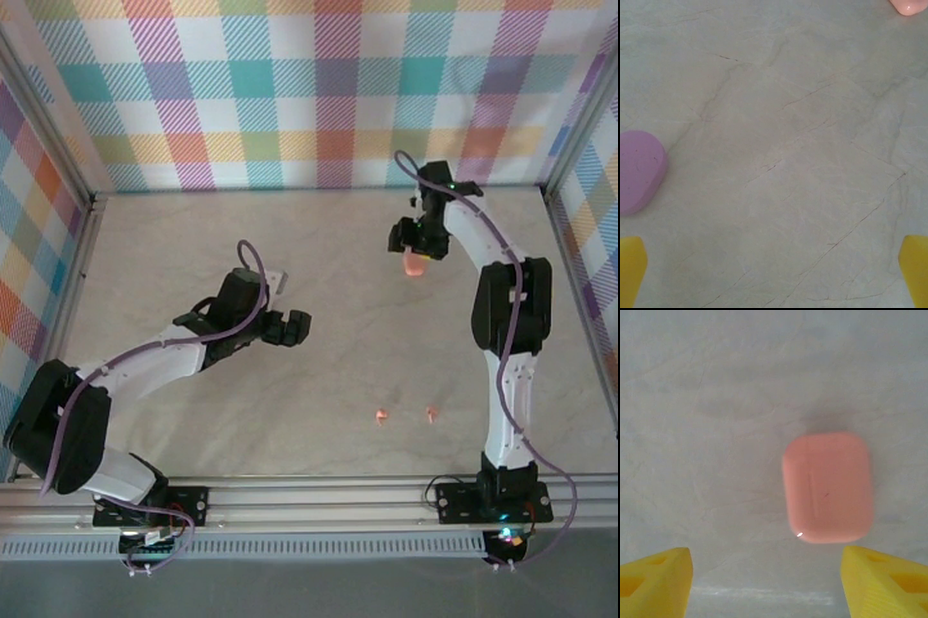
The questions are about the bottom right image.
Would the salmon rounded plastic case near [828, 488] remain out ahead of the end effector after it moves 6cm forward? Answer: Nope.
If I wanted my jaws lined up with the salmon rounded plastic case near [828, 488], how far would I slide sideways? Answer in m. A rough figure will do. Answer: Right: 0.03m.
